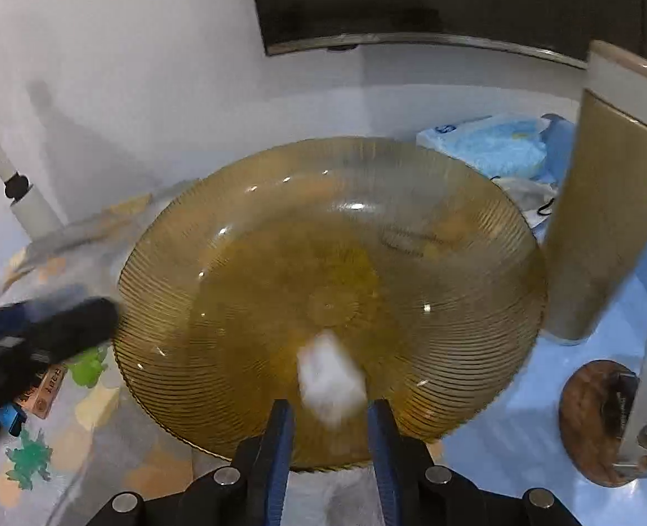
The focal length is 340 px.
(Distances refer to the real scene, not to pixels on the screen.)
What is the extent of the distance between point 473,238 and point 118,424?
0.304m

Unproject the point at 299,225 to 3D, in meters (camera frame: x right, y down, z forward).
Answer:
(-0.020, -0.032, 0.294)

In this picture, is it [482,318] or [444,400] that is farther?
[482,318]

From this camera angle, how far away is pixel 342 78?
36.2cm

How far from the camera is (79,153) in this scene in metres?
0.354

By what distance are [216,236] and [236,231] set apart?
17 mm

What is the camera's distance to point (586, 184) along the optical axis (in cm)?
14.2

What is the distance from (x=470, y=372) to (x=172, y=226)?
0.774ft

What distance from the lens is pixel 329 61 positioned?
34.6 cm

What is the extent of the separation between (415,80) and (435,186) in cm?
19.8

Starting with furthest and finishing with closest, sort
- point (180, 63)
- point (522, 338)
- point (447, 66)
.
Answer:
point (447, 66) → point (180, 63) → point (522, 338)

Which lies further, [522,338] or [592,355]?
[592,355]

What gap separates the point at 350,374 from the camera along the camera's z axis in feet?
0.693

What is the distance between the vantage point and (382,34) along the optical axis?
0.790 ft

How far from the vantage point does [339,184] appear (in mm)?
293

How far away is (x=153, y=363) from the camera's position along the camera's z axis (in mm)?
183

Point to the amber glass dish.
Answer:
(329, 285)

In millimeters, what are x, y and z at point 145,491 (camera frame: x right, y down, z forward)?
(-124, 148, 170)
